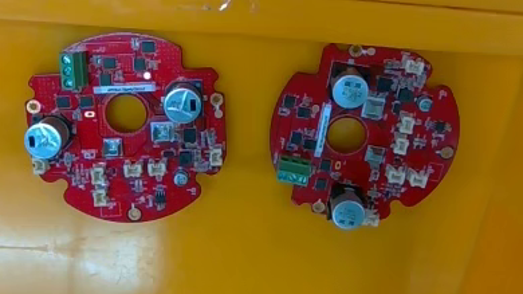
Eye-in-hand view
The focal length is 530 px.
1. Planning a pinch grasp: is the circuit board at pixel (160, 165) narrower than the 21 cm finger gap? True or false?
true
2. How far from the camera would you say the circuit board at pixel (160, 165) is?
~24.9 cm
